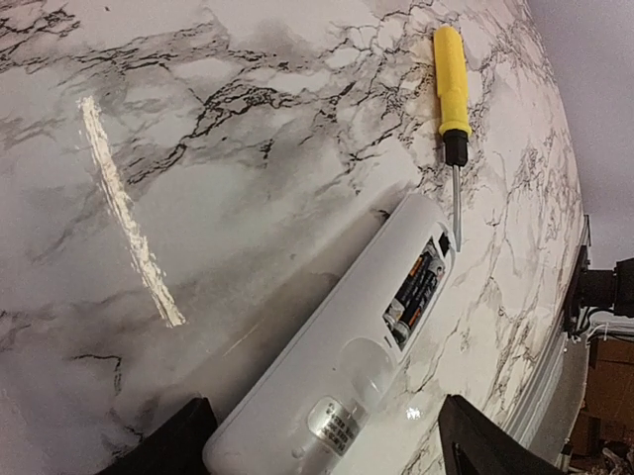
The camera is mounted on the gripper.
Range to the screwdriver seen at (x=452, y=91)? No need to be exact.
17 cm.
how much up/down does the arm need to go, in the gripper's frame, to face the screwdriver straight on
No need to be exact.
10 cm up.
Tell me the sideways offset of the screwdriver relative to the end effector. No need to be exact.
7 cm right.
